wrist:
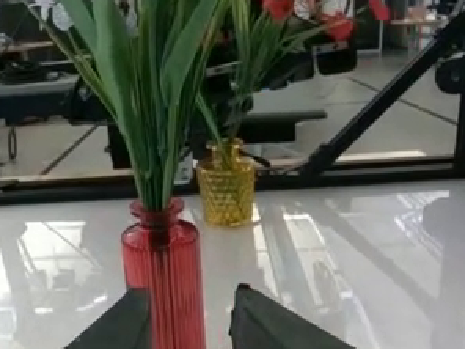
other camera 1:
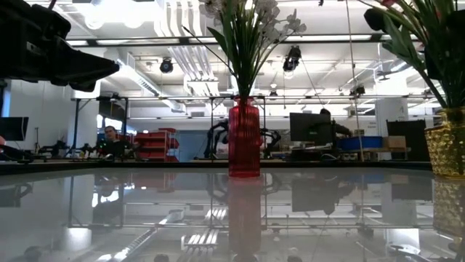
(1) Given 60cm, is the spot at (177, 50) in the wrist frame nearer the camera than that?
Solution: Yes.
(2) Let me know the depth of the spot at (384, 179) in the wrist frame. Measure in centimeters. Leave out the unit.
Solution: 78.2
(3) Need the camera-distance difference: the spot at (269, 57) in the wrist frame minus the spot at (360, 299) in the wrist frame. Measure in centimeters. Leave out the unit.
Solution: 10.3
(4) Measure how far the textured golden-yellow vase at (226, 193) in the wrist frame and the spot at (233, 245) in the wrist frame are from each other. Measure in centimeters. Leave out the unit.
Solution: 6.7
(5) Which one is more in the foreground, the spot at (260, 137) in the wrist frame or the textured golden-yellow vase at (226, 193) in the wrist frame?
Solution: textured golden-yellow vase at (226, 193) in the wrist frame
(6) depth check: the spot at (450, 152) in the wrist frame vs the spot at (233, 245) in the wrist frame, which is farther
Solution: spot at (450, 152) in the wrist frame
